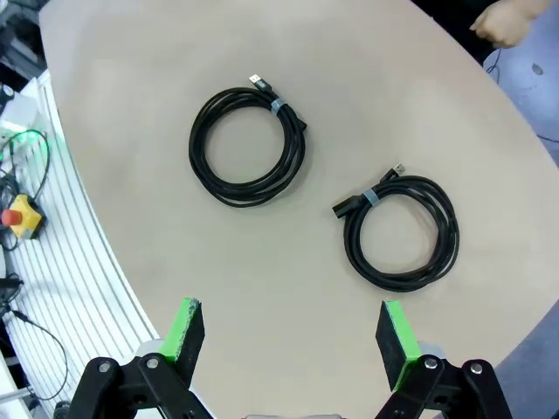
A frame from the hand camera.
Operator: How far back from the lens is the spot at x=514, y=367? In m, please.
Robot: The depth is 1.039 meters.
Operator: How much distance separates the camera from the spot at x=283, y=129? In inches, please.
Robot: Looks like 14.9 inches.
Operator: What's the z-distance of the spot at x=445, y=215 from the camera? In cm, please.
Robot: The spot at x=445, y=215 sits about 34.7 centimeters away.
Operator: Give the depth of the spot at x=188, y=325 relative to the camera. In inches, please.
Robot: Looks like 4.4 inches.
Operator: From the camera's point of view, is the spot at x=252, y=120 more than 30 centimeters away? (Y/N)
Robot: Y.
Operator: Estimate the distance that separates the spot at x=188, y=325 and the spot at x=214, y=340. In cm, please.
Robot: Somewhere around 28.1 centimeters.
